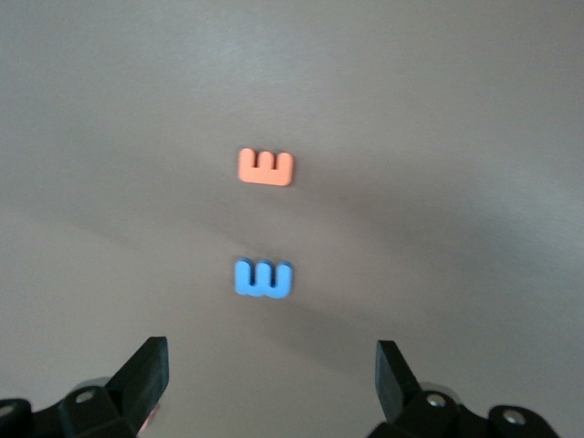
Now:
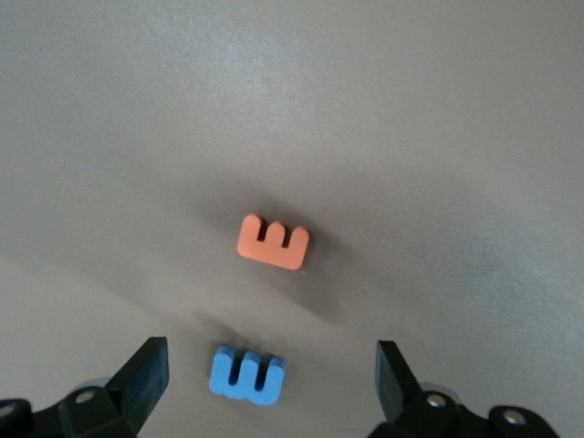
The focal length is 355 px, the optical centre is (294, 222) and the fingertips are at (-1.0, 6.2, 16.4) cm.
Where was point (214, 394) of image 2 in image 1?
[240, 295]
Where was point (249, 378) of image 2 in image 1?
[265, 278]
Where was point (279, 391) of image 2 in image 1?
[290, 286]
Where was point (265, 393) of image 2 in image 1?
[279, 289]
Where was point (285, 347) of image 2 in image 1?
[290, 250]
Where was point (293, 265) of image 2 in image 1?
[283, 182]
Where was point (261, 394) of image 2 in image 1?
[276, 290]
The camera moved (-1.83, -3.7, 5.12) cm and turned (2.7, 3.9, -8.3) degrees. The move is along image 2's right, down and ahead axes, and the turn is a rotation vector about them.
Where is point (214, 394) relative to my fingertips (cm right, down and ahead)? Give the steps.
Same point in image 1: (240, 295)
Lens distortion: small
Corrected for the turn = (240, 295) rotated by (-2.7, -3.9, 8.3) degrees = (203, 303)
Disparity in y = 303 - 394 = -91 px
Pixels from centre = 303 - 222 = 81 px
Depth = (focal length · move down - pixels from centre · move ahead) / disparity = (355 · (-3.7) - 81 · 5.12) / (-91) = (-1313.5 - 414.72) / (-91) = -1728.22 / (-91) = 19.0 cm
Right of the camera = (x - centre x) · depth / focal length = (214 - 294) · 19.0 / 355 = -4.3 cm
Down from the camera = (y - centre y) · depth / focal length = (394 - 222) · 19.0 / 355 = 9.2 cm
Offset = (right, down, depth) - fingertips = (-4.3, 9.2, 19.0) - (-1.0, 6.2, 16.4) = (-3.3, 3.0, 2.6) cm
Between the fingers? no
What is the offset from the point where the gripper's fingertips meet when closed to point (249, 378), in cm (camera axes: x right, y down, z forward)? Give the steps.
Same point in image 1: (265, 278)
Lens distortion: small
Corrected for the turn = (265, 278) rotated by (-2.7, -3.9, 8.3) degrees = (231, 289)
Disparity in y = 289 - 378 = -89 px
Pixels from centre = 289 - 222 = 67 px
Depth = (focal length · move down - pixels from centre · move ahead) / disparity = (355 · (-3.7) - 67 · 5.12) / (-89) = (-1313.5 - 343.04) / (-89) = -1656.54 / (-89) = 18.6 cm
Right of the camera = (x - centre x) · depth / focal length = (249 - 294) · 18.6 / 355 = -2.4 cm
Down from the camera = (y - centre y) · depth / focal length = (378 - 222) · 18.6 / 355 = 8.2 cm
Offset = (right, down, depth) - fingertips = (-2.4, 8.2, 18.6) - (-1.0, 6.2, 16.4) = (-1.4, 2.0, 2.2) cm
Between the fingers? no
